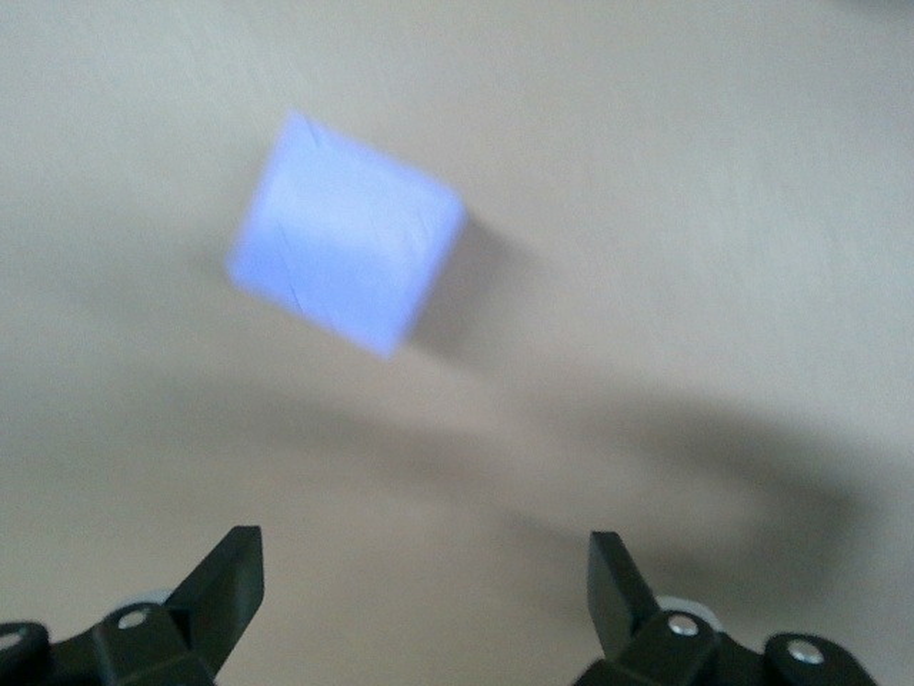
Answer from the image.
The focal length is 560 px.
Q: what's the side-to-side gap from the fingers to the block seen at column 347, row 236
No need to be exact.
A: Should be 3 centimetres to the left.
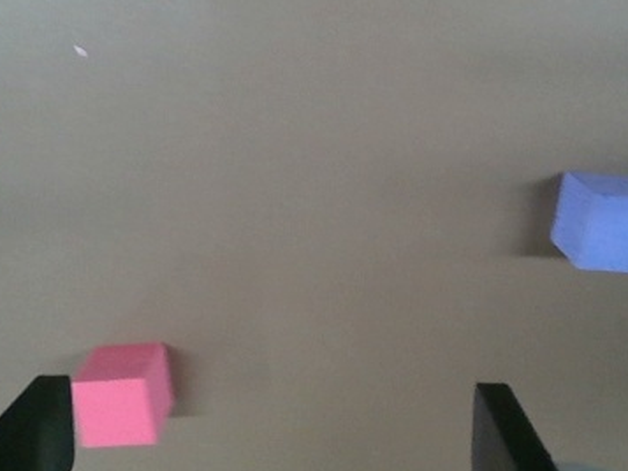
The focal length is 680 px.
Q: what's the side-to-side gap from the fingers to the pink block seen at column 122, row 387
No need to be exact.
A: Should be 14 centimetres to the left.
